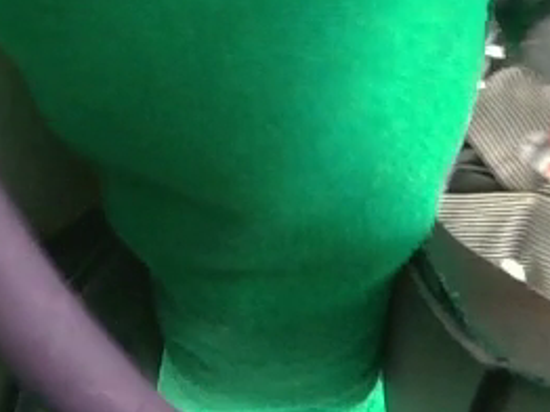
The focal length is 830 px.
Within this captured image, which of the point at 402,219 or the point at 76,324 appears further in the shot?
the point at 402,219

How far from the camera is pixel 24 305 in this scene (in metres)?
0.072

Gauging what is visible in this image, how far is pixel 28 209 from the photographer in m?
0.114

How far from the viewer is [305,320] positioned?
11.3 centimetres

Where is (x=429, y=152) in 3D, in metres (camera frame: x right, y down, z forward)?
(0.018, -0.006, 0.094)

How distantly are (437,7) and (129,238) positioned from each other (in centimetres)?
5.0

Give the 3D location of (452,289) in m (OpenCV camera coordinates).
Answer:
(0.020, 0.009, 0.093)

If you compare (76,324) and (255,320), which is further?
(255,320)

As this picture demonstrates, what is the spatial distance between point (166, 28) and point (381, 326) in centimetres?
6.1

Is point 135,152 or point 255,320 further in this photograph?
point 255,320

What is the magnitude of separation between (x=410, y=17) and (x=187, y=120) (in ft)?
0.082

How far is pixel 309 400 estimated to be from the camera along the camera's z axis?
12.9 centimetres

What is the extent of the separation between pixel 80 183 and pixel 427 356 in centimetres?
6.4

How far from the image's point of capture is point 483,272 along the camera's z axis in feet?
0.322

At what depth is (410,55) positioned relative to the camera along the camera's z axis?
0.267 feet

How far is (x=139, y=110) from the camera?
0.086 metres

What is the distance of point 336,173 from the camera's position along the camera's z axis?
9.0 centimetres

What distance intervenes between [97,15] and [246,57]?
0.048 feet

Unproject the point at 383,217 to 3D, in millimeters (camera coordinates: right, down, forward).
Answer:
(13, 1, 98)

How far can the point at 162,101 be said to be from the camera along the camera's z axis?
0.084 m

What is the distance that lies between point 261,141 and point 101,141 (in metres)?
0.019
